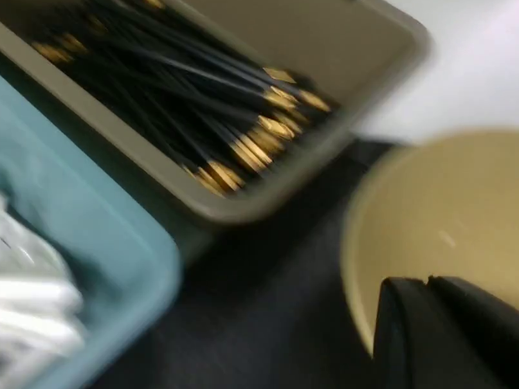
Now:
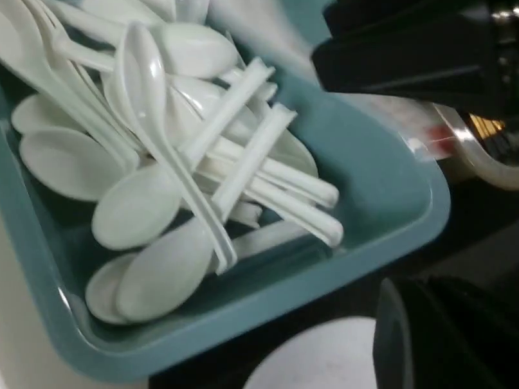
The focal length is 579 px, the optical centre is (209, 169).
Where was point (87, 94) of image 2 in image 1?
out of view
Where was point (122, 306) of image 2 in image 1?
out of view
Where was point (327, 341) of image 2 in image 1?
out of view
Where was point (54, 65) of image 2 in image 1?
out of view
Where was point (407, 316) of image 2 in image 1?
on the gripper
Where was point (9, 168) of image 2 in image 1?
out of view
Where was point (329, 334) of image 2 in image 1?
out of view
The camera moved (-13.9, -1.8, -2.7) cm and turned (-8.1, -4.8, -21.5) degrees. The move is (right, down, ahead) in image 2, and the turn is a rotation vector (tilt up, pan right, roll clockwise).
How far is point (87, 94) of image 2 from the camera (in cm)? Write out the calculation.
In image 1: out of view, so can't triangulate
Depth by eye ≈ 35.5 cm
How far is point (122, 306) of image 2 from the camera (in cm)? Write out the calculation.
In image 1: out of view, so can't triangulate
Depth by eye ≈ 30.4 cm
